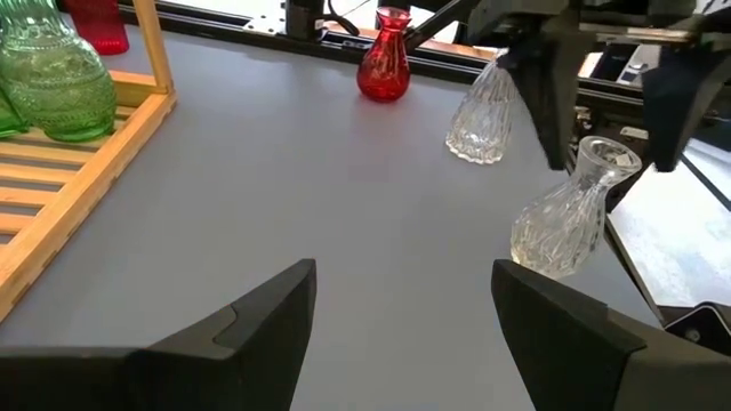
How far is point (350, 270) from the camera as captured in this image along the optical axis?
27.5 cm

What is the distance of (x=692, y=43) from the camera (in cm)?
22.6

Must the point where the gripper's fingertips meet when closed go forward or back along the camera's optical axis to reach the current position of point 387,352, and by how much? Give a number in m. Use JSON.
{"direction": "forward", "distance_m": 0.123}

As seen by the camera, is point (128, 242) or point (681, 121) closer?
point (681, 121)

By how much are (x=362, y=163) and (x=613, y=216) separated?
184.6cm

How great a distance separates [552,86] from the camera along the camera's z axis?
212 millimetres

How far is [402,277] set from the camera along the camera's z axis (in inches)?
10.88

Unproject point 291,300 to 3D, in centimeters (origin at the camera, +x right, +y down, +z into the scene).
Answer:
(-1.7, 2.0, 8.1)

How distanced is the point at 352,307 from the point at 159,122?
0.281m

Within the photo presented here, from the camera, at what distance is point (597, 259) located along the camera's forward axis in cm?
31.7

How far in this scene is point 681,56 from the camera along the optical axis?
23.7cm

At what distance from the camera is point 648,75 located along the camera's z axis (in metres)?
0.259

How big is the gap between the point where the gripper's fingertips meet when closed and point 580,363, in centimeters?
5.2

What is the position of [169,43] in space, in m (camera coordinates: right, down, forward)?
(-0.278, -0.231, 0.512)

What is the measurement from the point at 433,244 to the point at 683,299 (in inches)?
65.96

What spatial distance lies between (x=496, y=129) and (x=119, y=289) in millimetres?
355

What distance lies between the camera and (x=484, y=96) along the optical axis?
0.373 metres

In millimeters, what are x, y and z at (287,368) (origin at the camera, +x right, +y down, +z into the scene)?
(-18, 35, 81)

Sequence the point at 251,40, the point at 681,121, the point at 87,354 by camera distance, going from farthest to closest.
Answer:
1. the point at 251,40
2. the point at 681,121
3. the point at 87,354

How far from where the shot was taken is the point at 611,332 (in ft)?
0.209

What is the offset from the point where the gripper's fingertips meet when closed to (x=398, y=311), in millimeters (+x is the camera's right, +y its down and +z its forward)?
(10, 51, 146)

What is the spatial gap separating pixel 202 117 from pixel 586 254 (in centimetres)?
38.4

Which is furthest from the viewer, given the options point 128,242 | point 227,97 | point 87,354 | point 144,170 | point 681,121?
point 227,97

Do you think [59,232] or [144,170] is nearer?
[59,232]

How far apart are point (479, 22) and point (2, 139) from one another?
1.313 feet

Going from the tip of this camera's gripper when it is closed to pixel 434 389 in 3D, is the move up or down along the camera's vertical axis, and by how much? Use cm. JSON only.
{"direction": "down", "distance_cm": 8.8}

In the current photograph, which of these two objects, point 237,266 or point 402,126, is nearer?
point 237,266
